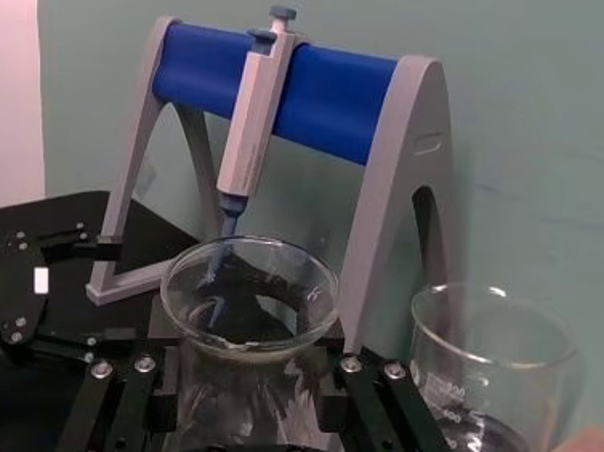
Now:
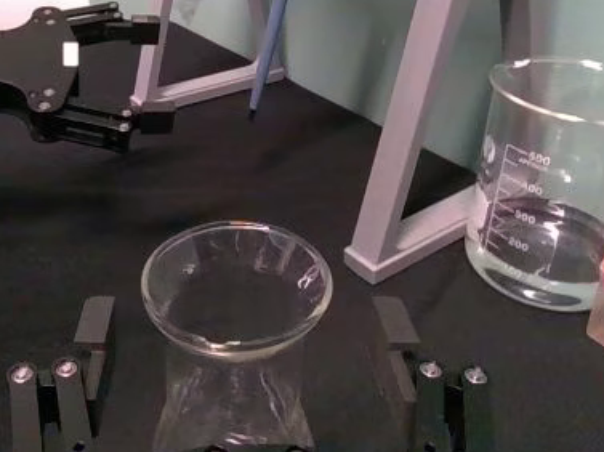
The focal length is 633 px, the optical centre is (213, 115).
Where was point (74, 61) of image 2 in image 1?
[44, 288]
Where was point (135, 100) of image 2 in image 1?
[91, 290]
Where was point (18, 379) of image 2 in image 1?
on the gripper
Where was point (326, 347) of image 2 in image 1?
out of view
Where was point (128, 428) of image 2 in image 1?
out of view
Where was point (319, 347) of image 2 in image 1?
out of view
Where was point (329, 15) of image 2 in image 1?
[273, 211]
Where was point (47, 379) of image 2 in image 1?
on the gripper
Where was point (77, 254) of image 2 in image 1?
out of view
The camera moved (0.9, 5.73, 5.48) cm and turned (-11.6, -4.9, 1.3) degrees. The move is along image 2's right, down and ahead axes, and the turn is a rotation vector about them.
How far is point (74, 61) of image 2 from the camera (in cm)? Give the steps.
Match in image 1: (44, 288)
Lens distortion: small
Corrected for the turn = (44, 288) rotated by (11.6, 4.9, -1.3) degrees = (108, 157)
Shift in y = 157 - 61 = 96 px
Pixels from centre = 157 - 115 = 42 px
Depth = (focal length · move down - pixels from centre · move ahead) / shift = (633 · 5.73 - 42 · 5.48) / 96 = (3627.09 - 230.16) / 96 = 3396.93 / 96 = 35.4 cm
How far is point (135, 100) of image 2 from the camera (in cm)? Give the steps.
Match in image 1: (91, 290)
Lens distortion: small
Corrected for the turn = (91, 290) rotated by (11.6, 4.9, -1.3) degrees = (152, 158)
Shift in y = 158 - 100 = 58 px
Pixels from centre = 158 - 115 = 43 px
Depth = (focal length · move down - pixels from centre · move ahead) / shift = (633 · 5.73 - 43 · 5.48) / 58 = (3627.09 - 235.64) / 58 = 3391.45 / 58 = 58.5 cm
